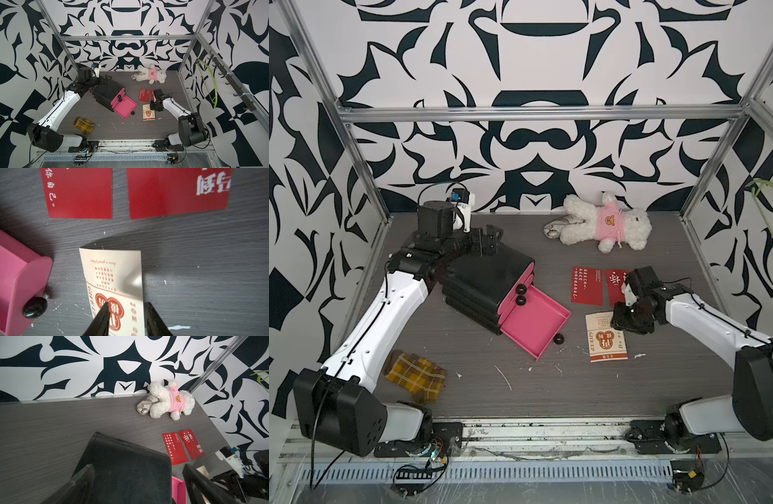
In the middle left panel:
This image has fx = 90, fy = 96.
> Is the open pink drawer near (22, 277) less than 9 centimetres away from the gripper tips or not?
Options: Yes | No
No
